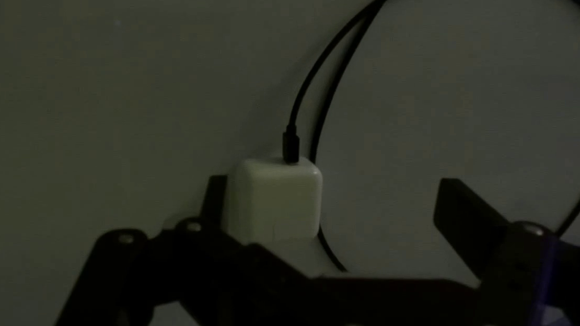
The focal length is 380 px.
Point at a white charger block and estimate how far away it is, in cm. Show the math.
Location: (274, 188)
Edge pixels: (270, 158), (273, 240)
Span in the image = sqrt((273 - 270)**2 + (240 - 158)**2) = 82 px
True span ~ 4.3 cm
Depth = focal length * true span / span in the image = 380 * 4.3 / 82 = 19.9 cm
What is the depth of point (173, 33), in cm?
19.2
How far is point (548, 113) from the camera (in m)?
0.26
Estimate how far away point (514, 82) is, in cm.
25.0
